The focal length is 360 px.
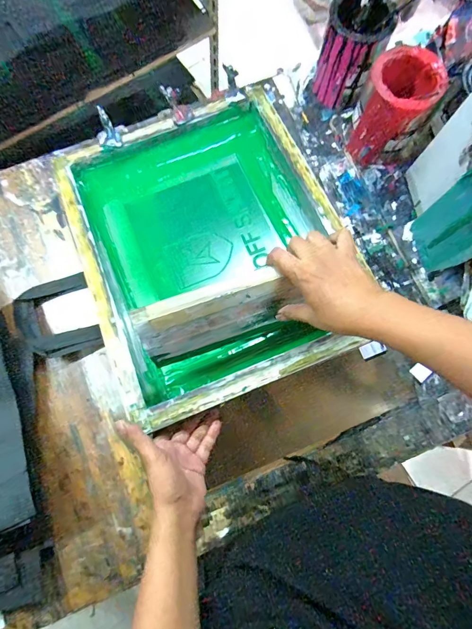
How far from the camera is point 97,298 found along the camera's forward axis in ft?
1.780

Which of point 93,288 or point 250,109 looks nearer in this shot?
point 93,288

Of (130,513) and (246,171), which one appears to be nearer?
(130,513)

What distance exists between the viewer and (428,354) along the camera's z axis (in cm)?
35.3

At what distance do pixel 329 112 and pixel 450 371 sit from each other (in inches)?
22.22

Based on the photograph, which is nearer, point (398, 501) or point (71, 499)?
point (398, 501)

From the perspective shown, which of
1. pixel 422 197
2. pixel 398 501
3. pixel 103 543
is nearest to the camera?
pixel 398 501

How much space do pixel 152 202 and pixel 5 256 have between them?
0.284 meters

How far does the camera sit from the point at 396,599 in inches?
17.38

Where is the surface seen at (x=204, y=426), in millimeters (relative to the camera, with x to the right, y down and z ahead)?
(-45, 162, 516)

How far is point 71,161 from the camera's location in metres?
0.625

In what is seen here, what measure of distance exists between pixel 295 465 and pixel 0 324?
21.49 inches

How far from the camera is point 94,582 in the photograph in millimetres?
555

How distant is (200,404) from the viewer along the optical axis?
487 mm

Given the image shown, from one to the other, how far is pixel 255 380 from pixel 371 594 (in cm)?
30.8

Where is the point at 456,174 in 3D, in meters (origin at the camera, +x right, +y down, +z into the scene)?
(0.325, -0.207, 0.529)

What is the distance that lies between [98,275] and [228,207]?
0.817 ft

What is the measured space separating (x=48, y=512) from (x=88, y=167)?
0.577 metres

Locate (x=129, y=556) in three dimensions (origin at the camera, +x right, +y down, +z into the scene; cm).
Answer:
(-16.6, 37.9, 56.0)

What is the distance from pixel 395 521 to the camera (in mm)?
496

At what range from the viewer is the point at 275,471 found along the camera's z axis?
0.578 metres

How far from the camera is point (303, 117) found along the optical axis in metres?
0.705

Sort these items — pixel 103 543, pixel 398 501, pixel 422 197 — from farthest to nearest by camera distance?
1. pixel 422 197
2. pixel 103 543
3. pixel 398 501
